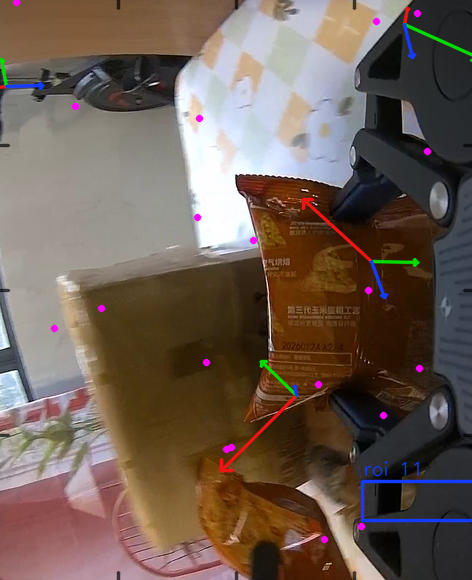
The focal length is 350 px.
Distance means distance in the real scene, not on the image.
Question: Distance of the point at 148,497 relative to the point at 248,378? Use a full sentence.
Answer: The distance of the point at 248,378 from the point at 148,497 is about 151 mm.

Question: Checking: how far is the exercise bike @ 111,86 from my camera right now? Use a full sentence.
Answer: Along the camera's viewing axis, the exercise bike @ 111,86 is 1123 mm out.

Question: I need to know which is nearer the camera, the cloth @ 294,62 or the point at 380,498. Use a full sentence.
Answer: Comparing how far the cloth @ 294,62 and the point at 380,498 are from the camera, the nearer is the point at 380,498.

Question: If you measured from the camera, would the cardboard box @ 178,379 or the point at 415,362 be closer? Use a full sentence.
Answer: Of the cardboard box @ 178,379 and the point at 415,362, the shallower in depth is the point at 415,362.

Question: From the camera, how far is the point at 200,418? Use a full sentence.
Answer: The camera sees the point at 200,418 at a depth of 305 mm.

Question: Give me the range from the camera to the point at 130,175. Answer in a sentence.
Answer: The distance from the camera to the point at 130,175 comes out to 1581 mm.

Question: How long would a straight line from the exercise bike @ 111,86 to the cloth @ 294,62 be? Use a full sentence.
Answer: The distance of the exercise bike @ 111,86 from the cloth @ 294,62 is about 1120 mm.

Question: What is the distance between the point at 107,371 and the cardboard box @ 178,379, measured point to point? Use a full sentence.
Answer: The cardboard box @ 178,379 lies at a distance from the point at 107,371 of about 62 mm.

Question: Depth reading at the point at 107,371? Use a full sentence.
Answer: The point at 107,371 has a depth from the camera of 256 mm.

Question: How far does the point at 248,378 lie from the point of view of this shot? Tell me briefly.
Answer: The point at 248,378 is at a depth of 321 mm.

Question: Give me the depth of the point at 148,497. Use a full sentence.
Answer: The distance from the camera to the point at 148,497 is 288 mm.

